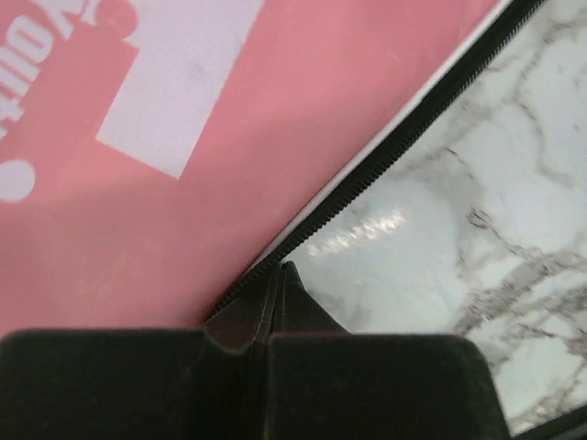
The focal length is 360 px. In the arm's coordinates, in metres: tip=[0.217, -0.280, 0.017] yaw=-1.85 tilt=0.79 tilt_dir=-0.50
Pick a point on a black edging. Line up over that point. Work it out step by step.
Black edging: at (420, 115)
Where the gripper would land: (279, 268)
Offset right in the picture ≈ 0.063 m
Offset up in the picture ≈ 0.065 m
Picture right, in the arm's axes = (cos(yaw), sin(yaw)) = (cos(-1.85), sin(-1.85)) = (-0.276, -0.961)
Picture up, in the arm's axes = (-sin(yaw), cos(yaw)) = (0.961, -0.276)
Move = offset right · picture right + offset up · picture up = 0.063 · (-0.276, -0.961) + 0.065 · (0.961, -0.276) = (0.045, -0.078) m
Goal = tip + move = (0.217, -0.280) + (0.045, -0.078) = (0.262, -0.358) m
Distance to move = √(0.045² + (-0.078)²) = 0.090 m
Lined up already (within 0.02 m)? 0.090 ≥ 0.02, so no
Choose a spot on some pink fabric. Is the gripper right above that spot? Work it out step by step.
Pink fabric: at (116, 242)
Where the gripper would land: (279, 268)
Offset right in the picture ≈ -0.063 m
Offset up in the picture ≈ 0.013 m
Picture right, in the arm's axes = (cos(yaw), sin(yaw)) = (cos(-1.85), sin(-1.85)) = (-0.276, -0.961)
Picture up, in the arm's axes = (-sin(yaw), cos(yaw)) = (0.961, -0.276)
Move = offset right · picture right + offset up · picture up = -0.063 · (-0.276, -0.961) + 0.013 · (0.961, -0.276) = (0.030, 0.057) m
Goal = tip + move = (0.217, -0.280) + (0.030, 0.057) = (0.247, -0.223) m
Distance to move = √(0.030² + 0.057²) = 0.064 m
Lined up (within 0.02 m)? 0.064 ≥ 0.02, so no
